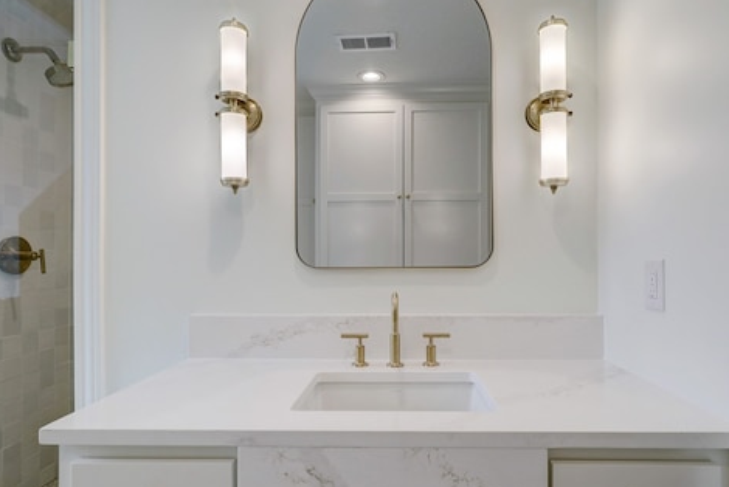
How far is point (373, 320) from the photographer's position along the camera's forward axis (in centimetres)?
138

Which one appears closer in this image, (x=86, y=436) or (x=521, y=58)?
(x=86, y=436)

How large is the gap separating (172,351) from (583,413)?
1.16m

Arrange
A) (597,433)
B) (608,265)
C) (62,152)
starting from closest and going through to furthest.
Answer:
(597,433)
(608,265)
(62,152)

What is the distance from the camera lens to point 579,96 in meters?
1.39

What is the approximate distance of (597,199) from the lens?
4.49ft

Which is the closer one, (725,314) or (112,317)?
(725,314)

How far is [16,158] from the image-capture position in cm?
178

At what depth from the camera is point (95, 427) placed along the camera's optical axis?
0.86 m

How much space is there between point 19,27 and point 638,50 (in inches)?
80.2

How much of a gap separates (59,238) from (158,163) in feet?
2.25

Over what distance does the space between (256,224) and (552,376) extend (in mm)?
946

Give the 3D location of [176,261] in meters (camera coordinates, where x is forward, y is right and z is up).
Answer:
(1.46, -0.57, -0.06)

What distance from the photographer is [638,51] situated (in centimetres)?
115

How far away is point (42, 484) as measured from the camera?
1896 mm

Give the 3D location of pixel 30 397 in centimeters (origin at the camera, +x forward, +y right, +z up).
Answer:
(190, -131, -61)

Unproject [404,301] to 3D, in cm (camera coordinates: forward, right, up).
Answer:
(141, 12, -18)

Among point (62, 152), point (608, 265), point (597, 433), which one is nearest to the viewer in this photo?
point (597, 433)

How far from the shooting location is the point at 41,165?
1825 millimetres

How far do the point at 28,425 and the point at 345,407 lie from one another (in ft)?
4.74

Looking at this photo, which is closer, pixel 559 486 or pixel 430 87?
pixel 559 486

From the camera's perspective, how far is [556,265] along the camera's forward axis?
4.52 feet

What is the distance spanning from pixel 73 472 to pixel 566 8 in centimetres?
168
